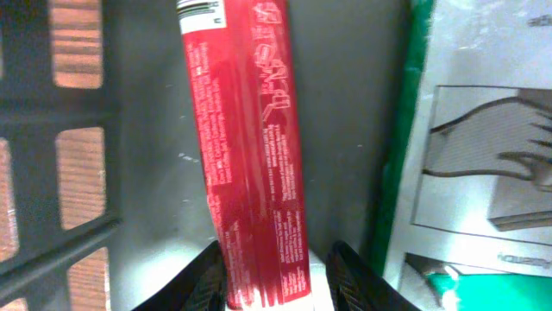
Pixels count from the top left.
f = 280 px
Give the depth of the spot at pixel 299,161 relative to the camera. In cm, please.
8.7 centimeters
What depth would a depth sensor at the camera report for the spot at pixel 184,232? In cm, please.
10.4 centimeters
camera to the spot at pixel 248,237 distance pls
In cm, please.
8.5 centimeters
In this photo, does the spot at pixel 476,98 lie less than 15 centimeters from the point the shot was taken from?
Yes
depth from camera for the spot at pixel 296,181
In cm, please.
8.6 centimeters
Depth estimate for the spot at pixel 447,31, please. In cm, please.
7.3 centimeters
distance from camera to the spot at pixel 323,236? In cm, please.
9.7 centimeters
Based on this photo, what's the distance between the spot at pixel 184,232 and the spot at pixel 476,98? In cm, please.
10.3 centimeters
